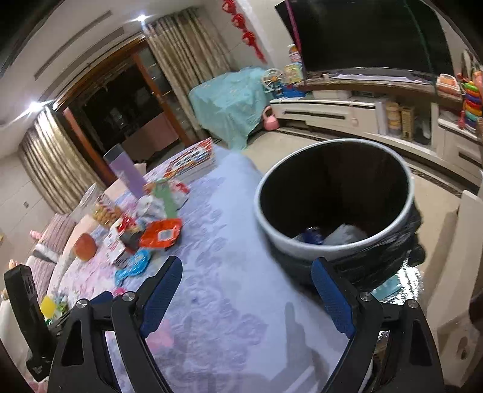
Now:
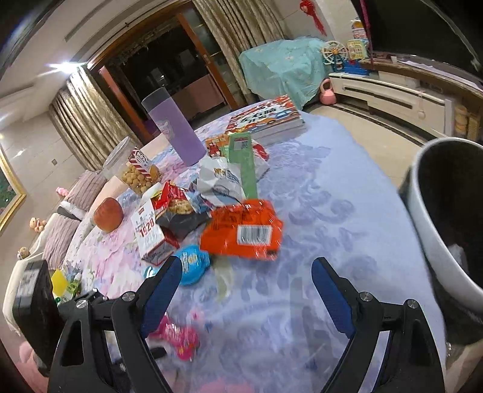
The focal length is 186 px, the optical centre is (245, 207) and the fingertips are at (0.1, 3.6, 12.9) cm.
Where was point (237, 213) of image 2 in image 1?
[158, 225]
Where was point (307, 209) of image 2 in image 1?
[198, 219]
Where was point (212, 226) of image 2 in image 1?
[145, 234]
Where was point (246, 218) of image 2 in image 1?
[163, 227]
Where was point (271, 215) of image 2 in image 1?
[175, 224]
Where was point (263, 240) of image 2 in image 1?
[169, 237]
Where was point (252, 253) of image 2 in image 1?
[164, 244]
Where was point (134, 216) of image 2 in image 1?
[105, 240]
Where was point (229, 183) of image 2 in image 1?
[155, 210]
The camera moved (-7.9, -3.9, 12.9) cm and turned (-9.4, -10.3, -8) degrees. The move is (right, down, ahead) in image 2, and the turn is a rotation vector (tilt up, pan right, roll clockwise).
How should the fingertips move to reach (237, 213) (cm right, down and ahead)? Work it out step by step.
In image 1: (158, 225)
Lens distortion: too large to triangulate
Depth by eye ≈ 16.1 cm
Right of the camera = (x − centre x) × depth / focal length = (237 − 245) × 16.1 / 186 = -0.7 cm
Down from the camera = (y − centre y) × depth / focal length = (213 − 207) × 16.1 / 186 = 0.5 cm
Offset = (right, down, depth) − fingertips = (-0.7, 0.5, 16.1) − (0.1, 3.6, 12.9) = (-0.8, -3.1, 3.2) cm
Would the fingertips close on that exact spot? no
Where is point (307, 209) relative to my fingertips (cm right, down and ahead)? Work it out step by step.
In image 1: (198, 219)
Lens distortion: small
Without the rotation = (198, 219) rotated by (9.4, 10.3, 8) degrees = (233, 184)
Shift in x = 233 − 307 = -74 px
Pixels from centre = 233 − 245 = -12 px
Depth = (focal length × move right − pixels from centre × move ahead) / shift = (186 × (-7.9) − (-12) × 12.9) / (-74) = (-1469.4 − (-154.8)) / (-74) = -1314.6 / (-74) = 17.8 cm
Right of the camera ≈ 6.2 cm
Down from the camera ≈ 0.2 cm
Offset = (right, down, depth) − fingertips = (6.2, 0.2, 17.8) − (0.1, 3.6, 12.9) = (6.1, -3.4, 4.9) cm
Would the fingertips close on that exact spot? no
